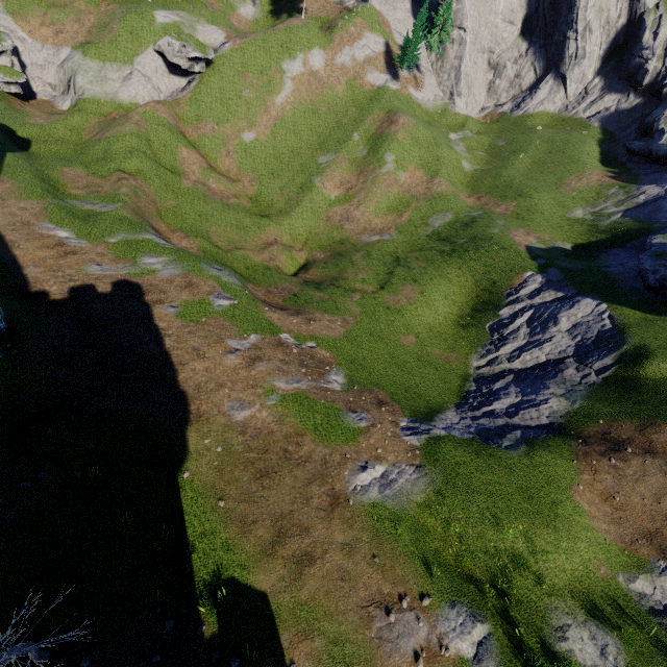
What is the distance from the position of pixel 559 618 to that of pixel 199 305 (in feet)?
84.8

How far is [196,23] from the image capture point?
49.5m

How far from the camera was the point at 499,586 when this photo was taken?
14.9 meters

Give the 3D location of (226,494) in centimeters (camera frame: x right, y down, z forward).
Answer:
(-489, 737, 1527)

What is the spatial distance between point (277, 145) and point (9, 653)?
5379 cm

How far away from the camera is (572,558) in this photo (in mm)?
15688

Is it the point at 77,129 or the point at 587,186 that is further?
the point at 587,186

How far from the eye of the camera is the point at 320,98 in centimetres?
5238

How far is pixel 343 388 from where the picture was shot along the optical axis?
23.0 m

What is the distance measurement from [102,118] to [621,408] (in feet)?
201

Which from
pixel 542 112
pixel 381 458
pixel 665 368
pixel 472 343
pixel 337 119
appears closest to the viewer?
pixel 381 458

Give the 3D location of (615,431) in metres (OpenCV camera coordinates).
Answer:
(17.84, 6.23, 21.11)

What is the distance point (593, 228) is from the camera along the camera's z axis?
41062 millimetres

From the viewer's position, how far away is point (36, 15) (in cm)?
4359

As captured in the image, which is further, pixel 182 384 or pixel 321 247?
pixel 321 247

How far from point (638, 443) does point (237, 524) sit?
2338 centimetres

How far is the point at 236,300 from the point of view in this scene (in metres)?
25.9

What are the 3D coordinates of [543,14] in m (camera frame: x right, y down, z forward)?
(35.91, -54.63, 57.03)

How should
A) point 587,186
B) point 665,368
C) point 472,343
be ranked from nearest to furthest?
point 665,368 → point 472,343 → point 587,186

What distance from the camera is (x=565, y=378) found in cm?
2589

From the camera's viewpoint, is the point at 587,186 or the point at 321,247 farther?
the point at 587,186

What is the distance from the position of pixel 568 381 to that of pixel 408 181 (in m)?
34.7

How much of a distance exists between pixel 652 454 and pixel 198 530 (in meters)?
24.8
